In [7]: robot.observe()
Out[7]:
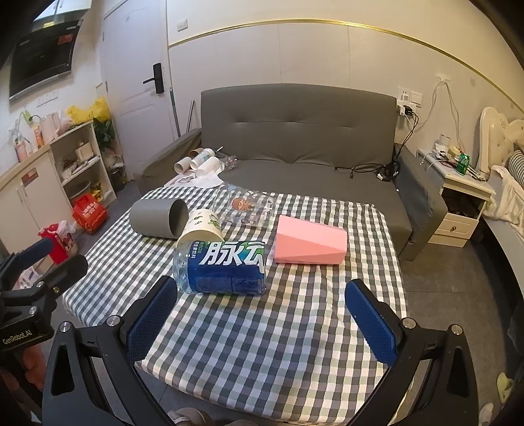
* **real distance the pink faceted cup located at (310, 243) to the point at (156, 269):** 0.24 m
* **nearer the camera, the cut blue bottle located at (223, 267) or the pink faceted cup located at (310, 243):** the cut blue bottle
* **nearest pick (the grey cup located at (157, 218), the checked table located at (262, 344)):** the checked table
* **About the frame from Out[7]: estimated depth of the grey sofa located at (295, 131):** 1.02 m
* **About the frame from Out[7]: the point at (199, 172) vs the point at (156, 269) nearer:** the point at (156, 269)
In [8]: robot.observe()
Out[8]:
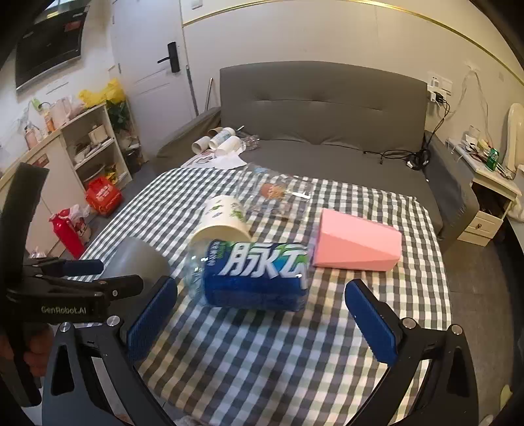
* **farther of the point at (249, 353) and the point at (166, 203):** the point at (166, 203)
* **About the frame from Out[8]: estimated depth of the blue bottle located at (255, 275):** 0.16 m
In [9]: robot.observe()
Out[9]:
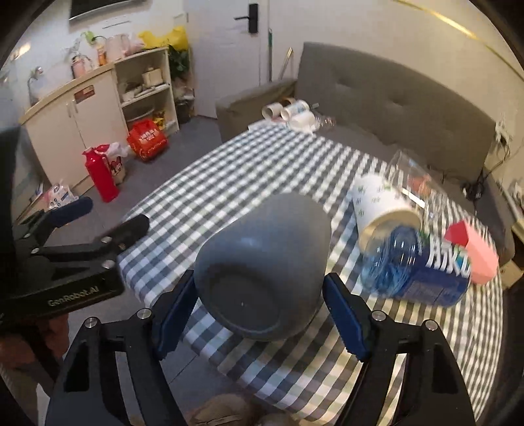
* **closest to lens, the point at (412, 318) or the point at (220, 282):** the point at (220, 282)
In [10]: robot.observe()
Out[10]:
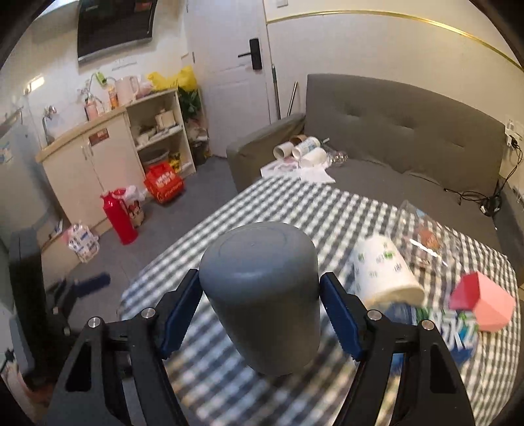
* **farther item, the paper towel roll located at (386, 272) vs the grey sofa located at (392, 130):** the grey sofa
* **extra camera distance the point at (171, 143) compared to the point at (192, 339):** 1.53 m
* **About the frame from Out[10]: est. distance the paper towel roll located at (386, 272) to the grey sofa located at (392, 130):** 0.95 m
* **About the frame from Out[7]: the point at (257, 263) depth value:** 0.22 m
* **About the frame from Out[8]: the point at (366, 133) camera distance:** 0.86 m
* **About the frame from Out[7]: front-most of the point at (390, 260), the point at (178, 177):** the point at (390, 260)
